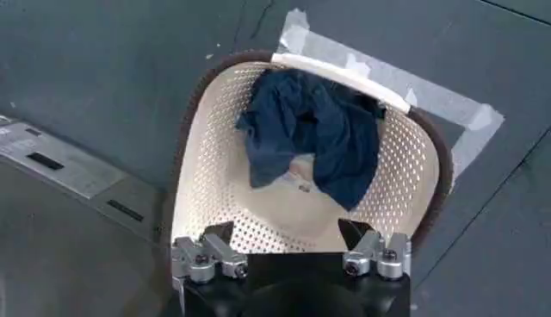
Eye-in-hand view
Q1. How far back from the lens is the basket at pixel x=216, y=154?
[A] 9.6 in
[B] 16.2 in
A1. B

Q2. Let me check the distance from the basket at pixel x=216, y=154 to the dark blue garment at pixel x=314, y=129.
[A] 5.9 in
[B] 16.2 in
[C] 3.6 in
[D] 9.8 in
A2. A

Q3. Is the spot at pixel x=460, y=290 or is the dark blue garment at pixel x=314, y=129 the farther one from the camera?
[A] the dark blue garment at pixel x=314, y=129
[B] the spot at pixel x=460, y=290
A3. B

Q4. If you measured from the camera, would the spot at pixel x=389, y=47 or the spot at pixel x=138, y=43 be closer?
[A] the spot at pixel x=389, y=47
[B] the spot at pixel x=138, y=43
A4. A

